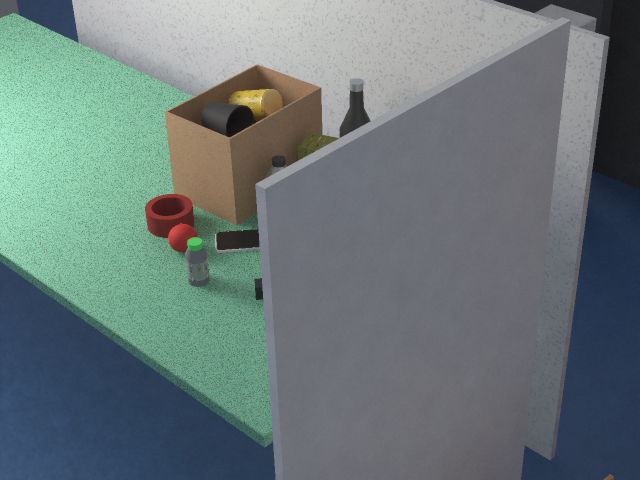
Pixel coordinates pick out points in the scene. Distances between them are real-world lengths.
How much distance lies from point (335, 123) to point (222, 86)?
487 mm

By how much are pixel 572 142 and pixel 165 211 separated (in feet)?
3.00

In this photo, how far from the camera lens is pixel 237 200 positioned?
8.064ft

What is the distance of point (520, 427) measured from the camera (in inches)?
103.07

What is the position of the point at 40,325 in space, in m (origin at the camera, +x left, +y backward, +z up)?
(0.871, -3.490, -0.267)

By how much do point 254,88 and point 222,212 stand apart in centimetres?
35.3

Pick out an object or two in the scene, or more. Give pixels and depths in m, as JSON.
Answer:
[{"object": "bottle", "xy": [197, 263], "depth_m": 2.272}, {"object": "cup", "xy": [227, 118], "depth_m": 2.442}]

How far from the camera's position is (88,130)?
9.401 ft

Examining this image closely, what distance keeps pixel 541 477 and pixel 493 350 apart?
0.71 m

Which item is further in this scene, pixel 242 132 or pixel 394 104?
pixel 394 104

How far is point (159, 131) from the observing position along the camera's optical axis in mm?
2851

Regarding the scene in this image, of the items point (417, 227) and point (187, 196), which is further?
point (187, 196)

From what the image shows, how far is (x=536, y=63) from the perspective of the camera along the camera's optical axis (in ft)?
6.65

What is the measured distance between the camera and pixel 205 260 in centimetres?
228.1

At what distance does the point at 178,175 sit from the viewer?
8.358 feet

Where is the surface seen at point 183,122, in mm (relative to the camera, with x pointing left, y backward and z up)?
(298, -2443, 256)

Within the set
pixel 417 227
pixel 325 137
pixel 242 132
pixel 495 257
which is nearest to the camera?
pixel 417 227

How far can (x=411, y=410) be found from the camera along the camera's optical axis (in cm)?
219.0
